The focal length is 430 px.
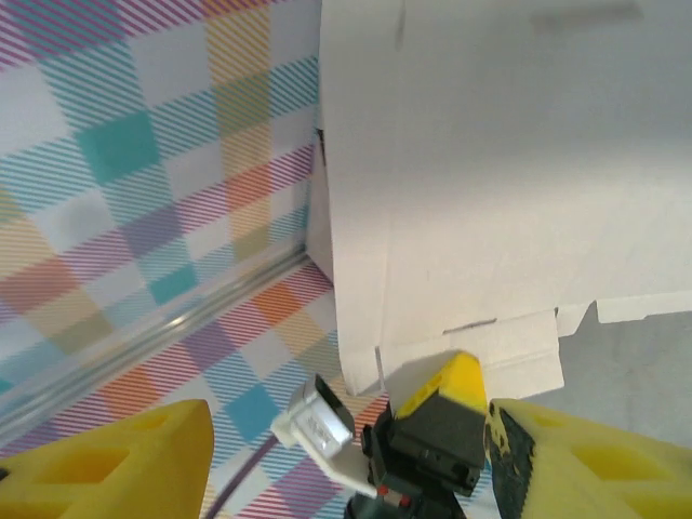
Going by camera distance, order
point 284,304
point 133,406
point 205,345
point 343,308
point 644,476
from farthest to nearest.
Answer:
point 284,304 → point 205,345 → point 133,406 → point 343,308 → point 644,476

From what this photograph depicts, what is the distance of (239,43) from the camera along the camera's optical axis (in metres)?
0.527

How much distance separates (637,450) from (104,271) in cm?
73.5

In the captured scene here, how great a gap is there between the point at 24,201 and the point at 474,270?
1.717 ft

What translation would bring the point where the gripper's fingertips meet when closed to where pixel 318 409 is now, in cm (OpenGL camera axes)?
(-1.6, -5.7, -17.2)

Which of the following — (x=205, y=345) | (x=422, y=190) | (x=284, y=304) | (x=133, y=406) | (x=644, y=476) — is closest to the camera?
(x=644, y=476)

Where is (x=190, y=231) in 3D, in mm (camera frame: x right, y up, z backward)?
(-260, 51, -736)

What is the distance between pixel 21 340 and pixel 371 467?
645 millimetres

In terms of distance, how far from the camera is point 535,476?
70mm

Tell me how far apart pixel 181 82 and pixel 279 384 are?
606 mm

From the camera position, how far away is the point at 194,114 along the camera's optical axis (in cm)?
56.3

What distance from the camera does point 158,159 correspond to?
0.579 m

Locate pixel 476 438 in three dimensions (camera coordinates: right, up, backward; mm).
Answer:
(83, -109, -260)

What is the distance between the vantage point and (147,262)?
0.719 metres

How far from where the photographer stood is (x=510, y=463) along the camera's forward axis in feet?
0.262

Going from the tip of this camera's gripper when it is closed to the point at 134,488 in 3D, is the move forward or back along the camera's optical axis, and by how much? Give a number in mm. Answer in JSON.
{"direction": "back", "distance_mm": 31}

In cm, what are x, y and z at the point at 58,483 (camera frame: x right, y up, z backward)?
(-4.1, -3.2, -6.1)

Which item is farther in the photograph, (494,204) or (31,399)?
(31,399)

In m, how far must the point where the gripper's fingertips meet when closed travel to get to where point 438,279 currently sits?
0.164

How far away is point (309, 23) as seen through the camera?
570mm

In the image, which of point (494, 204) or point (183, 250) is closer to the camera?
point (494, 204)

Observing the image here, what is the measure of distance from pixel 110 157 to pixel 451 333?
0.472 m

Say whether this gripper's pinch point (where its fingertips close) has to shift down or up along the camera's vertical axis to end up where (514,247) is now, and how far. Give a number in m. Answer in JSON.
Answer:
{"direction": "up", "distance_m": 0.043}

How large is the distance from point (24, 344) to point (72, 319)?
0.075 metres

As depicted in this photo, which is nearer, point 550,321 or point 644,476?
point 644,476

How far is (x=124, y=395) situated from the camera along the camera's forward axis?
0.831m

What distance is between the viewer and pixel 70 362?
782 mm
